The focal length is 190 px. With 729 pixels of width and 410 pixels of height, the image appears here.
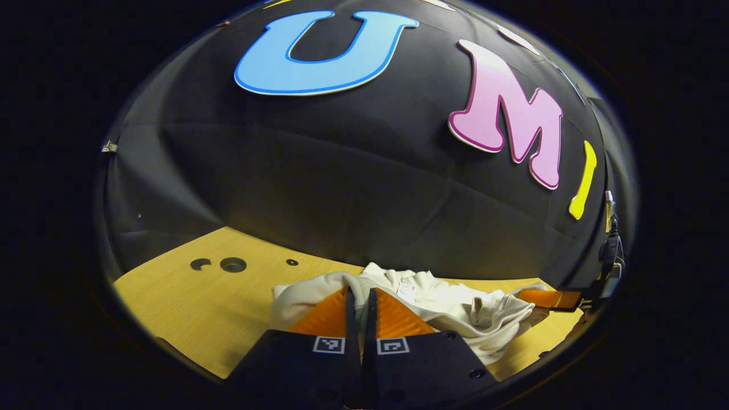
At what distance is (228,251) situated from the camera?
29.9cm

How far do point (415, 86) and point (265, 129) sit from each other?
9.97 inches

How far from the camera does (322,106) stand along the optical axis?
0.229m

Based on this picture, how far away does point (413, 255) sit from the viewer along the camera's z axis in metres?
0.361

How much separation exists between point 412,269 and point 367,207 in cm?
20.4

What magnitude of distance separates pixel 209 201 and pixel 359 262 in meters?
0.416

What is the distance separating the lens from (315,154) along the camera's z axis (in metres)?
0.269

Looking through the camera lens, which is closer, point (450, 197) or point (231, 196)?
point (450, 197)

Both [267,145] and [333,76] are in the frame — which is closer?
[333,76]

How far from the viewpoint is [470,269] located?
0.375 metres

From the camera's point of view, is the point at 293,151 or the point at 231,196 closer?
the point at 293,151

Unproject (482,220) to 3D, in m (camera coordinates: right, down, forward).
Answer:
(0.231, 0.025, 0.305)

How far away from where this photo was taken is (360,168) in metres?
0.277

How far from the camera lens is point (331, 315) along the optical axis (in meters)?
0.088

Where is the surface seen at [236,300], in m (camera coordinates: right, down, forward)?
(-0.191, 0.155, 0.187)

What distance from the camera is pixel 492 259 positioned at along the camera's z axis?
0.354 metres

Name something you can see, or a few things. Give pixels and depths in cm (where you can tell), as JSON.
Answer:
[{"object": "cream-white garment", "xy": [455, 307], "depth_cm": 26.4}, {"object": "wooden table", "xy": [199, 302]}]

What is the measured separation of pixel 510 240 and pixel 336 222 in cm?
39.7
